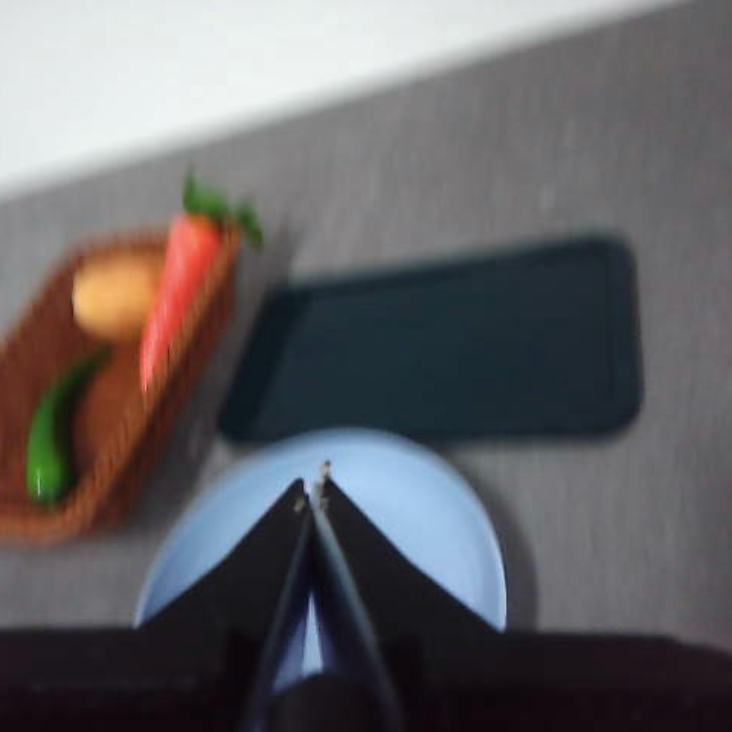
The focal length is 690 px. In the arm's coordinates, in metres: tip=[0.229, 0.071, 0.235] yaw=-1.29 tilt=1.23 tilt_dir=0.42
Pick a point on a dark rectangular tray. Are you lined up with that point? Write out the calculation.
Dark rectangular tray: at (453, 343)
Spot straight below the gripper: below the image
Error right in the image ≈ 0.017 m
Error up in the image ≈ 0.266 m
Image right, in the arm's axes = (cos(yaw), sin(yaw)) = (cos(-1.29), sin(-1.29)) = (0.277, -0.961)
Image up, in the arm's axes = (-sin(yaw), cos(yaw)) = (0.961, 0.277)
Move = error right · image right + error up · image up = 0.017 · (0.277, -0.961) + 0.266 · (0.961, 0.277) = (0.260, 0.057) m
Goal = tip + move = (0.229, 0.071) + (0.260, 0.057) = (0.489, 0.128) m
Length of the move = √(0.260² + 0.057²) = 0.266 m
Lined up (within 0.02 m)? 0.266 ≥ 0.02, so no
